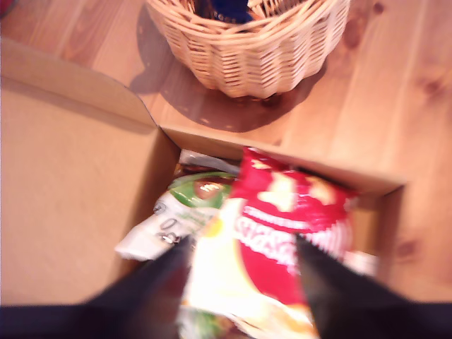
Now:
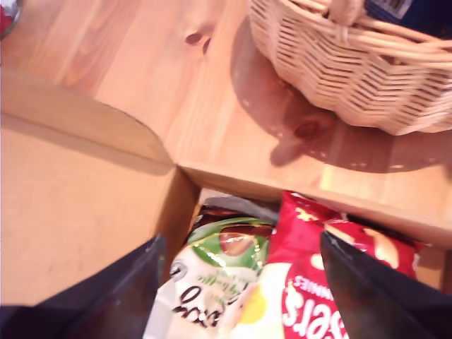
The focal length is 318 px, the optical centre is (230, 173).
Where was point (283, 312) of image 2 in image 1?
[234, 230]
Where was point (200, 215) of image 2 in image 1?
[180, 170]
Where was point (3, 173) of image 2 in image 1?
[17, 130]
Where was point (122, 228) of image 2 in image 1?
[115, 175]
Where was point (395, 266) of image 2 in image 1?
[327, 204]
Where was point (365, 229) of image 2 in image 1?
[309, 177]
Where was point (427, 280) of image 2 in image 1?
[361, 221]
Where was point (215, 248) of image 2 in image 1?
[190, 193]
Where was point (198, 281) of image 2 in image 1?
[175, 215]
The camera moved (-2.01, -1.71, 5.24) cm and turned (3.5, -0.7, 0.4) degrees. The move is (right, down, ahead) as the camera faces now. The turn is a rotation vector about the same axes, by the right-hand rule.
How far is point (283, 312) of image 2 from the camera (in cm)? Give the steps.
In image 1: (234, 230)
Lens distortion: small
Without the rotation = (234, 230) rotated by (-3.5, 0.7, -0.4) degrees = (238, 250)
Parallax in y = 250 − 312 = -62 px
Pixels from centre = 250 − 173 = 77 px
Depth = (focal length × move down − pixels from centre × move ahead) / parallax = (318 × (-1.71) − 77 × 5.24) / (-62) = (-543.78 − 403.48) / (-62) = -947.26 / (-62) = 15.3 cm
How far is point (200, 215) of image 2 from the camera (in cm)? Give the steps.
In image 1: (180, 170)
Lens distortion: small
Without the rotation = (180, 170) rotated by (-3.5, 0.7, -0.4) degrees = (184, 190)
Parallax in y = 190 − 215 = -25 px
Pixels from centre = 190 − 173 = 17 px
Depth = (focal length × move down − pixels from centre × move ahead) / parallax = (318 × (-1.71) − 17 × 5.24) / (-25) = (-543.78 − 89.08) / (-25) = -632.86 / (-25) = 25.3 cm
